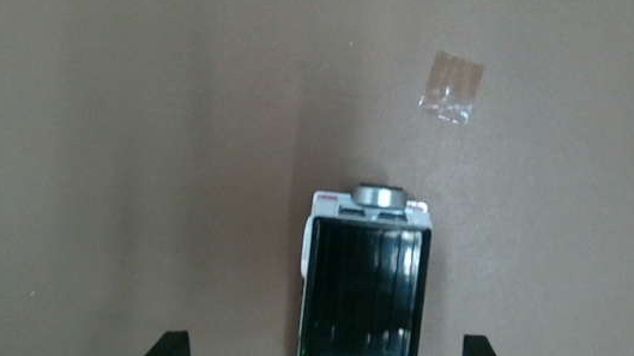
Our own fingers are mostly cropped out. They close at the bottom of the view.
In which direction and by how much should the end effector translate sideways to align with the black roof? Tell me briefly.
0.4 in to the right, approximately.
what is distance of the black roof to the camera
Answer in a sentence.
It's 6.7 in away.
